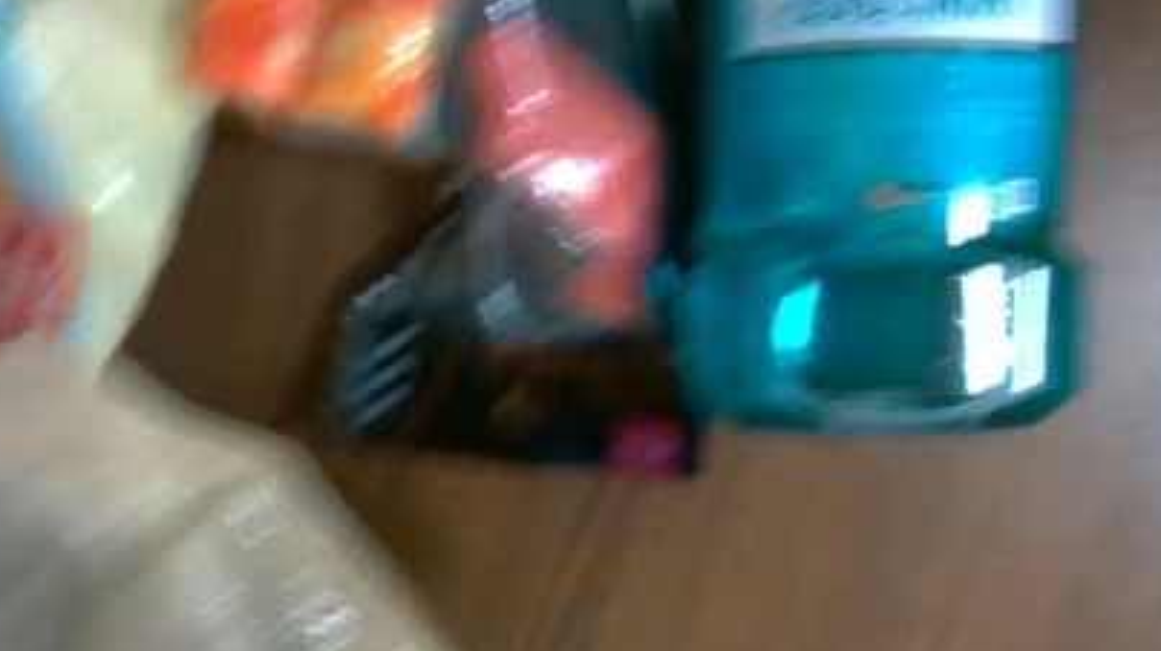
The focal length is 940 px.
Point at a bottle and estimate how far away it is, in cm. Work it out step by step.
Position in the image: (880, 289)
Endpoints: (705, 151), (1062, 159)
Size in the image = √((1062 − 705)² + (159 − 151)²) = 357 px
Real size ≈ 6.9 cm
Distance = focal length × real size ÷ size in the image = 940 × 6.9 ÷ 357 = 18.2 cm
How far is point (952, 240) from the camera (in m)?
0.174
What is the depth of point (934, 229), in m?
0.173
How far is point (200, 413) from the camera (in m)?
0.219
